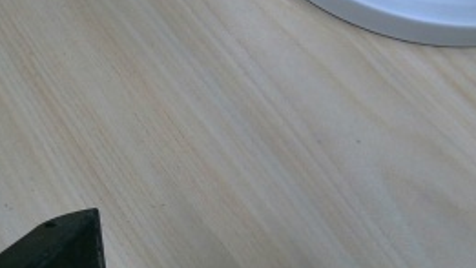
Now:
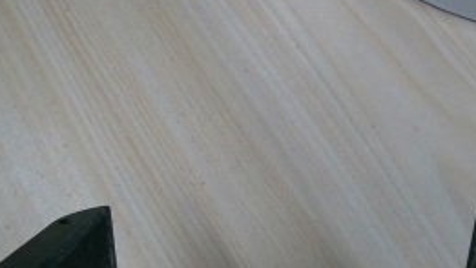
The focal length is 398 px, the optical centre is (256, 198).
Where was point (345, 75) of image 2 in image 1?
[290, 97]
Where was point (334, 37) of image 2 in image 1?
[278, 63]
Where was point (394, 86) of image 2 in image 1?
[336, 104]
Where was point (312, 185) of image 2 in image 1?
[265, 199]
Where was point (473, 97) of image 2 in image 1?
[409, 109]
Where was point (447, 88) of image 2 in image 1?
[385, 102]
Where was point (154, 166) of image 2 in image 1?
[116, 192]
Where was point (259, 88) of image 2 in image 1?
[212, 114]
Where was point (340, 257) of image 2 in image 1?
[295, 265]
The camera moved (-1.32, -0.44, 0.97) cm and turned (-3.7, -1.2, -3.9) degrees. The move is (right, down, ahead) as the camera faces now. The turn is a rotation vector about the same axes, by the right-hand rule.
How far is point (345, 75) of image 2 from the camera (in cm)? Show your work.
In image 1: (290, 97)
Lens distortion: small
Without the rotation = (290, 97) rotated by (3.7, 1.2, 3.9) degrees = (307, 72)
Parallax in x = 307 - 345 = -38 px
Pixels from centre = 307 - 256 = 51 px
Depth = (focal length * move right - pixels from centre * move ahead) / parallax = (398 * (-1.32) - 51 * 0.97) / (-38) = (-525.36 - 49.47) / (-38) = -574.83 / (-38) = 15.1 cm
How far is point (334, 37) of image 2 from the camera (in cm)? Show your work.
In image 1: (278, 63)
Lens distortion: small
Without the rotation = (278, 63) rotated by (3.7, 1.2, 3.9) degrees = (297, 36)
Parallax in x = 297 - 334 = -37 px
Pixels from centre = 297 - 256 = 41 px
Depth = (focal length * move right - pixels from centre * move ahead) / parallax = (398 * (-1.32) - 41 * 0.97) / (-37) = (-525.36 - 39.77) / (-37) = -565.13 / (-37) = 15.3 cm
